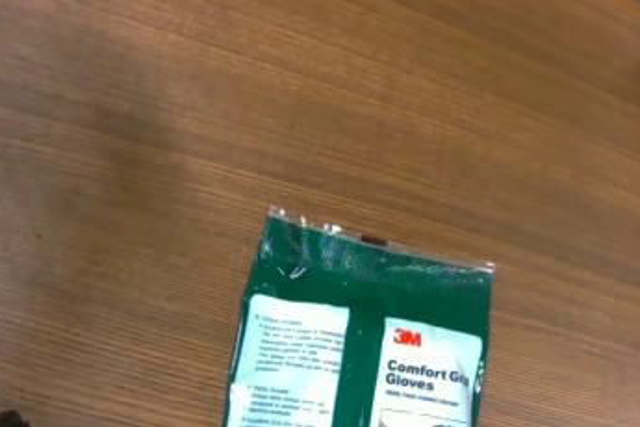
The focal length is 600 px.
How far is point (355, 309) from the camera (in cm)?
32.1
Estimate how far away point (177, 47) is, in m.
0.336
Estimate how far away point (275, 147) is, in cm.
34.0
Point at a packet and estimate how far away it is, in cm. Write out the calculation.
Pixel: (362, 333)
Edges: (229, 384), (476, 422)
Size in the image = sqrt((476 - 229)^2 + (422 - 384)^2) = 250 px
Real size: about 13.2 cm
Distance = focal length * real size / size in the image = 600 * 13.2 / 250 = 31.7 cm
